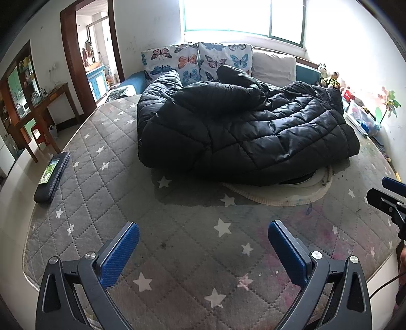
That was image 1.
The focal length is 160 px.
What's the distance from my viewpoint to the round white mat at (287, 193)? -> 24.5 cm.
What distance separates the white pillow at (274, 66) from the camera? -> Approximately 136.7 cm.
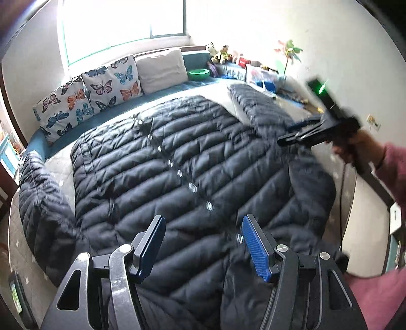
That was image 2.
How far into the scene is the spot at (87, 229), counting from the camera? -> Around 19.6 cm.
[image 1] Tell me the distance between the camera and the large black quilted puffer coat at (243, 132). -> It's about 23.2 cm away.
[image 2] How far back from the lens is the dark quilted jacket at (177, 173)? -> 27.4 cm or so.
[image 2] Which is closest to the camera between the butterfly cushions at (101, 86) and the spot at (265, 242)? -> The spot at (265, 242).
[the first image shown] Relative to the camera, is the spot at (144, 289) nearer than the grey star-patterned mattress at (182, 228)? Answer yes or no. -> Yes
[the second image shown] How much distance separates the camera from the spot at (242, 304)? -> 13.7 cm, roughly.
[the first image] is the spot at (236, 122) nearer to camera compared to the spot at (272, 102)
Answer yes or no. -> Yes
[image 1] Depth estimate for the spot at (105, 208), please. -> 22.7 cm from the camera.
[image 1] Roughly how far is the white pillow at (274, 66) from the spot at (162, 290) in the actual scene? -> 208.5 cm
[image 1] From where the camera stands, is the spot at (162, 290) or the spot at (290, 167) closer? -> The spot at (162, 290) sits closer.
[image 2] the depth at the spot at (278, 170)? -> Estimated at 27.0 cm.
